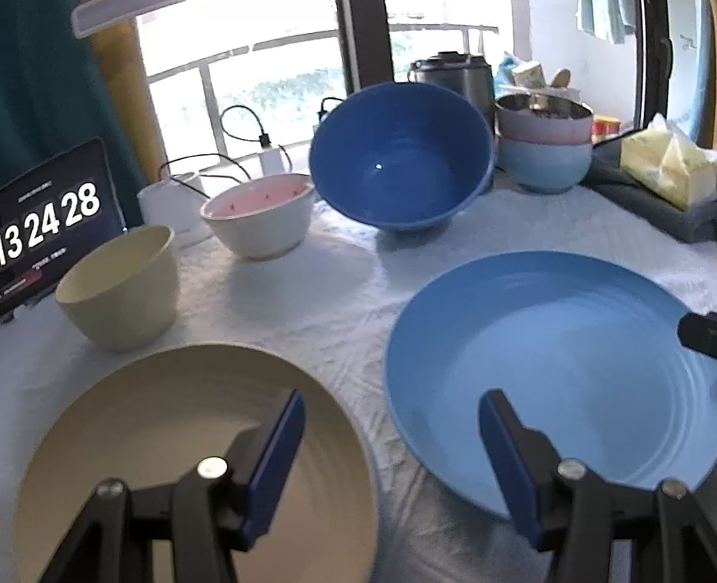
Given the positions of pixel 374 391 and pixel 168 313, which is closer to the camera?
pixel 374 391

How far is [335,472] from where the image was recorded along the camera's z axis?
0.14 m

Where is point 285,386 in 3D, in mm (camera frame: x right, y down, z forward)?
(-38, 48, 183)

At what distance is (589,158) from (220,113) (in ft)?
6.19

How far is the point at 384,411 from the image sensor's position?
18.6 centimetres

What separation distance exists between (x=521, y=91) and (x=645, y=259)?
1.044ft

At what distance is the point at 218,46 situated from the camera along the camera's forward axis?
1517 mm

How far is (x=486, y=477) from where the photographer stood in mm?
139

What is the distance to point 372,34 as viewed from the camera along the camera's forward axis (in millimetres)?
500

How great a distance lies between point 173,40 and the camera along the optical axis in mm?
1410

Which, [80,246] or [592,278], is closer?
[592,278]

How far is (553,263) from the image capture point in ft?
0.76

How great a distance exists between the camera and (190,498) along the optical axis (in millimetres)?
65

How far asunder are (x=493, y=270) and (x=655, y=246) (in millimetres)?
189

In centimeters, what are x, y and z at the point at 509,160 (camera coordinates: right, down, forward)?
(16.8, -15.0, 37.4)

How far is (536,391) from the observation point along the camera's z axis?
0.568 ft

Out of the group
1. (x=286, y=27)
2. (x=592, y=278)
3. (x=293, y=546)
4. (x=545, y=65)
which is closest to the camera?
(x=293, y=546)

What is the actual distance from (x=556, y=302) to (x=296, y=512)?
0.659ft

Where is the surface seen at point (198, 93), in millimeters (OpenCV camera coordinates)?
(-860, -1043, 1614)

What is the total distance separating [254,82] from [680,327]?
6.743ft

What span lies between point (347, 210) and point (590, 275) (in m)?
0.20

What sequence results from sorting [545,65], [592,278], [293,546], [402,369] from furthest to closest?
[545,65] → [592,278] → [402,369] → [293,546]

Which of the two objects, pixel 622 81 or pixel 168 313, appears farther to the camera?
pixel 622 81
